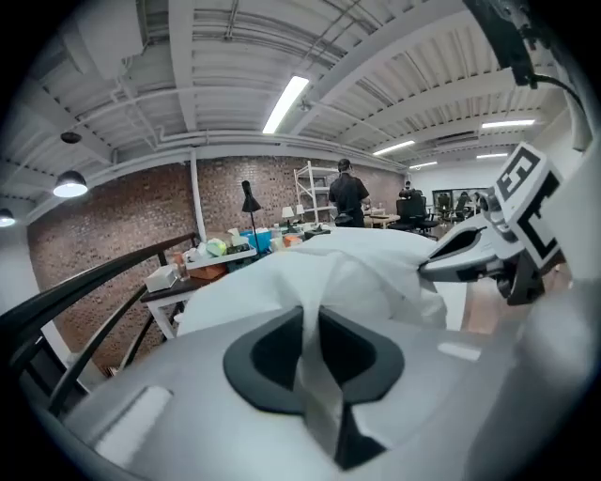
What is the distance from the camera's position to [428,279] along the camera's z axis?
14.2 centimetres

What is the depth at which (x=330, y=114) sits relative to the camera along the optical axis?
2.40 m

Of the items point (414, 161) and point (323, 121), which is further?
point (414, 161)

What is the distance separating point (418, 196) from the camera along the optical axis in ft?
9.17

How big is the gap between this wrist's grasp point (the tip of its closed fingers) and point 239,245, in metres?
0.78

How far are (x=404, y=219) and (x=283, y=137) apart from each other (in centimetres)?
327.6

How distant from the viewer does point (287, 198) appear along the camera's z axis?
3.20m

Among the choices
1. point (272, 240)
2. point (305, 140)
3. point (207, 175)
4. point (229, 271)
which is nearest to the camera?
point (229, 271)

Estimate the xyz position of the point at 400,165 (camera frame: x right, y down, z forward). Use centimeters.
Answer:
(403.0, -301.0, 494.7)

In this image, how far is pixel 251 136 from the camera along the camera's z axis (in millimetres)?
2272

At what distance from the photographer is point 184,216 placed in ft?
7.17

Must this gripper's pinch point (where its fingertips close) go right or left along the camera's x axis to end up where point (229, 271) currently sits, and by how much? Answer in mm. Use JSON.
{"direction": "left", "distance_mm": 424}

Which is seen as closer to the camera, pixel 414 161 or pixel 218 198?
pixel 218 198

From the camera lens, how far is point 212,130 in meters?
2.16

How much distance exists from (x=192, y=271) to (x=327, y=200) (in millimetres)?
3536

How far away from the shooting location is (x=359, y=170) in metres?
4.39

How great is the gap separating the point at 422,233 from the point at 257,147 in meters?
4.41

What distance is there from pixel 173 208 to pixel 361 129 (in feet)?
14.44

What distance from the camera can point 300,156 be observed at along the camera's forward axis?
3250 mm

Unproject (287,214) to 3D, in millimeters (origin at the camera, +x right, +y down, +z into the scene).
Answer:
(-285, -391, 2415)

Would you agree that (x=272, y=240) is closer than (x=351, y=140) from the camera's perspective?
Yes

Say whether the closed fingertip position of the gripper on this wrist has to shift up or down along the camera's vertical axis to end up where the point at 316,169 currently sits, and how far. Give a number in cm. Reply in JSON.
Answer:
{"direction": "up", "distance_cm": 148.1}

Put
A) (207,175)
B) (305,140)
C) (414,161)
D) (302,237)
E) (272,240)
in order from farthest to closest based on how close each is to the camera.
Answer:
(414,161) → (305,140) → (207,175) → (302,237) → (272,240)

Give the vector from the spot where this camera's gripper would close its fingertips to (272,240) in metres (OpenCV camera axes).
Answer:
(-0.220, -0.029, 0.829)

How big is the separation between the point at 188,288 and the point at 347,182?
1.77 metres

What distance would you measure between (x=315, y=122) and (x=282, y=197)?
1.91 metres

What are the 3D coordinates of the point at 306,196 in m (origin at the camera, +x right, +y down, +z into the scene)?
(0.053, -0.997, 3.416)
